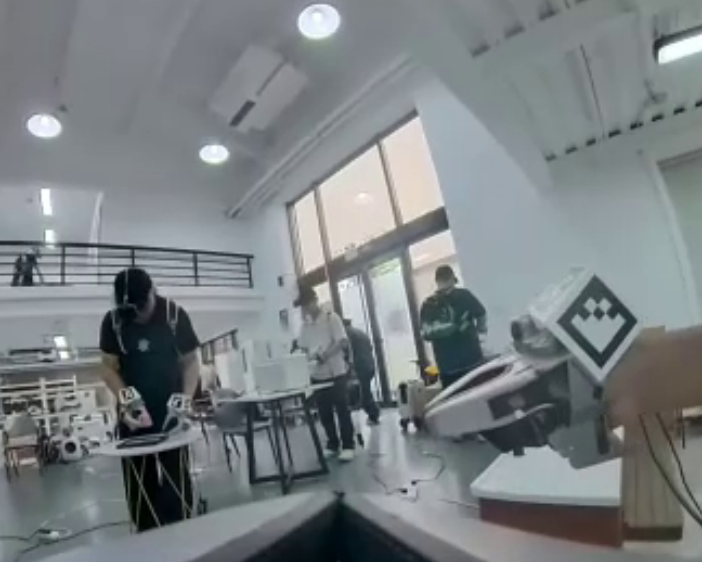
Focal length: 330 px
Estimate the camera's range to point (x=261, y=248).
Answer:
About 6.82 m.
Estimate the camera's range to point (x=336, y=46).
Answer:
About 4.28 m.
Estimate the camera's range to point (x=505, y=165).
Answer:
About 3.57 m.
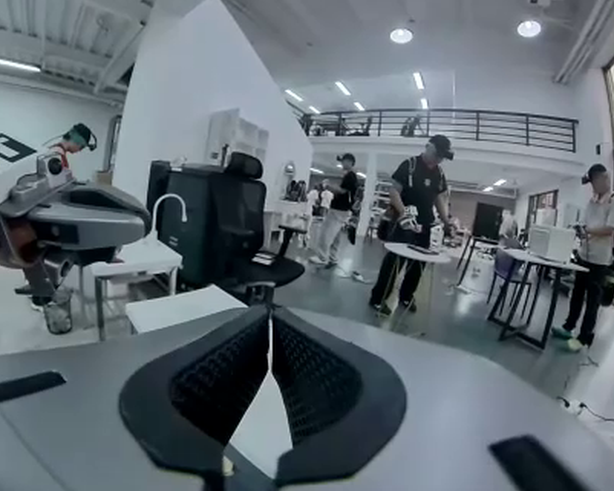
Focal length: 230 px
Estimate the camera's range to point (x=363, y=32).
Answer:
About 4.28 m.
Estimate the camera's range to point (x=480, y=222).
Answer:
About 2.98 m.
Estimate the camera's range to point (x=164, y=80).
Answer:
About 1.28 m.
